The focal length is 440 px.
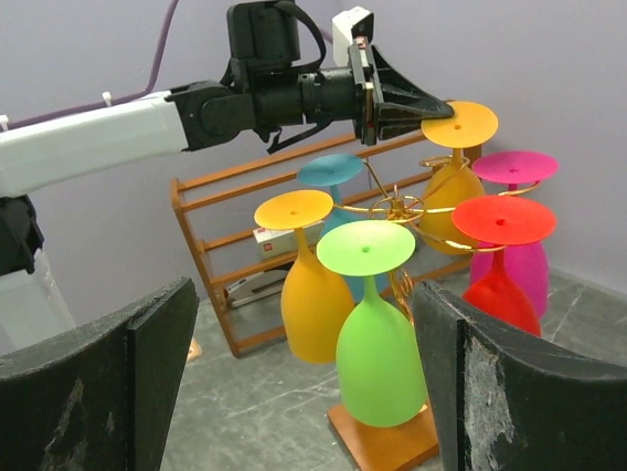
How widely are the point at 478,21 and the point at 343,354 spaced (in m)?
0.608

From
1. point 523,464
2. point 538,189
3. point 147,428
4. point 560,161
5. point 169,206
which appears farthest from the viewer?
point 169,206

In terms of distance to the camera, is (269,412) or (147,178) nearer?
(269,412)

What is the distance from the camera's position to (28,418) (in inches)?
2.51

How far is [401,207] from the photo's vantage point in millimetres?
417

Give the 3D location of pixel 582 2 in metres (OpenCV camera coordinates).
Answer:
(0.364, -0.315, 0.574)

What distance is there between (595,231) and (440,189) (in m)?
0.412

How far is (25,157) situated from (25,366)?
0.394 m

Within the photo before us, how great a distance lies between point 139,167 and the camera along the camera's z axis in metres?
0.799

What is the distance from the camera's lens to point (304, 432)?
597 mm

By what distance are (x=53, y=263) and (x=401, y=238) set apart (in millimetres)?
686

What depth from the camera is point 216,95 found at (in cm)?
43.1

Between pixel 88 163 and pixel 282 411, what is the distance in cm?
42.9

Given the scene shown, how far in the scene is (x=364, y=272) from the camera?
309mm

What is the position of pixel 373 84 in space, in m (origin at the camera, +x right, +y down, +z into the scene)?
(0.060, -0.150, 0.430)

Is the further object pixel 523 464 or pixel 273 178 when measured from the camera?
pixel 273 178

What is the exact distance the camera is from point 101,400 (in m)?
0.085

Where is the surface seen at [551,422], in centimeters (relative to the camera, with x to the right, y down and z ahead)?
(3.4, 2.7, 6.1)

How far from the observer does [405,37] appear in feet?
2.731

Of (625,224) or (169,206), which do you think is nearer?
(625,224)

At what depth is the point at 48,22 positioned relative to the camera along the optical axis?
2.193 ft

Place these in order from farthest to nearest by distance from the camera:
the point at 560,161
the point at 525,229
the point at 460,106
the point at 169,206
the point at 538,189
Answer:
the point at 169,206 > the point at 538,189 > the point at 560,161 > the point at 460,106 > the point at 525,229

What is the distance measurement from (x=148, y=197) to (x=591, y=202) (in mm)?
774
